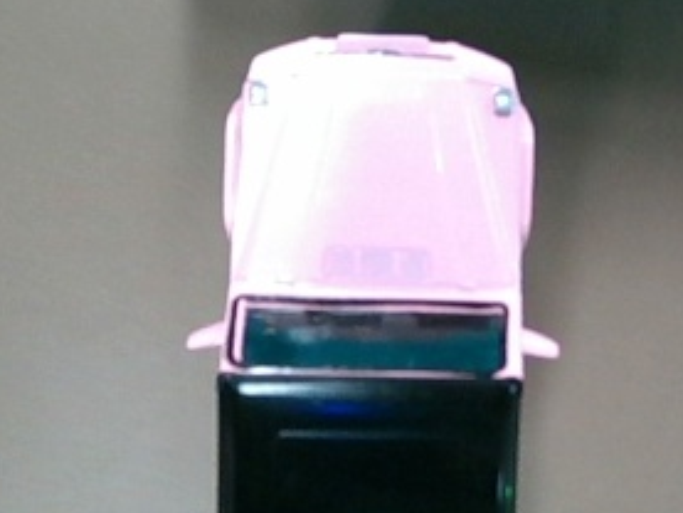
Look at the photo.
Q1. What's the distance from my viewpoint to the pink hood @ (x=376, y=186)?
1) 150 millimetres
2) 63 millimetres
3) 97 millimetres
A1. 1

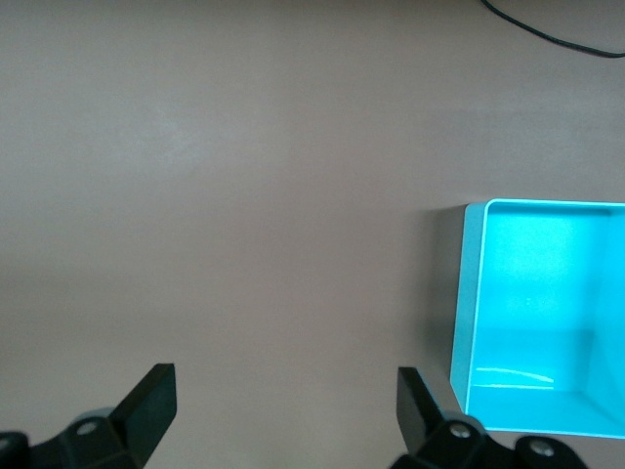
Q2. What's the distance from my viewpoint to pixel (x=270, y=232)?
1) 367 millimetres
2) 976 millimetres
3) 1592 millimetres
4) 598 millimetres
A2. 4

